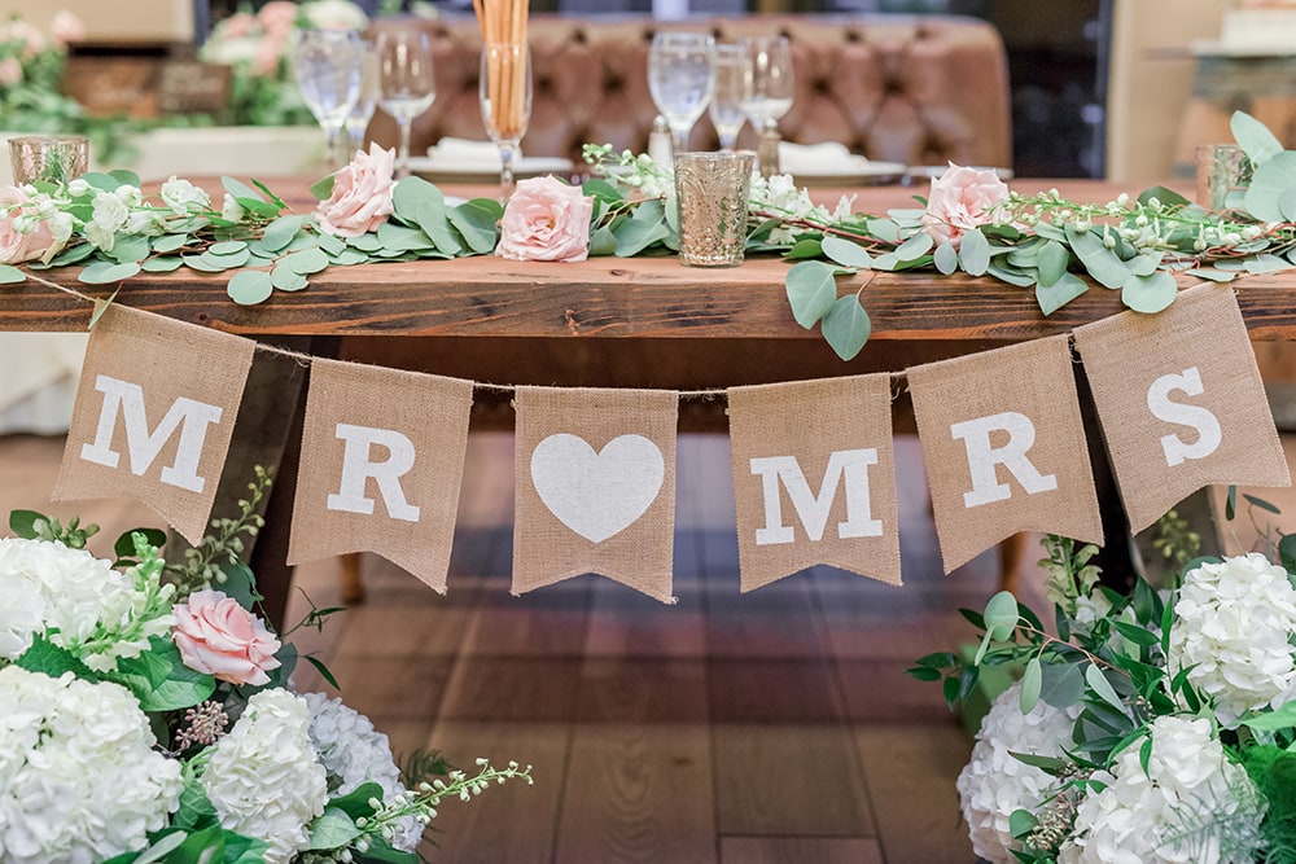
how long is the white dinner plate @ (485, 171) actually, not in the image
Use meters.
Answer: Roughly 0.25 meters at its longest.
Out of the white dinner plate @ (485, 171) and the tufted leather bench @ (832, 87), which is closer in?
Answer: The white dinner plate is in front.
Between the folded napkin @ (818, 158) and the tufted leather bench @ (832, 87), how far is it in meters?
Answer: Just about 0.98 meters.
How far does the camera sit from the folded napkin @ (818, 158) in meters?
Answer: That's 3.36 meters.
